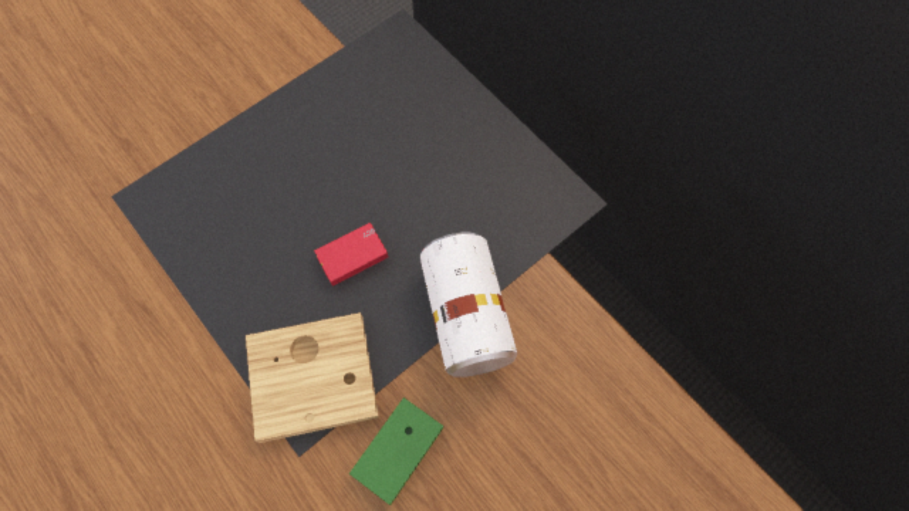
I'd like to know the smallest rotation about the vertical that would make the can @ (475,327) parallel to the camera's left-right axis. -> Around 77°
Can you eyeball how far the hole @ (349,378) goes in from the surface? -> Around 0.012 m
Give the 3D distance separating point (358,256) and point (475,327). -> Around 0.152 m
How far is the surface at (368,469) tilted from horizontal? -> Around 0°
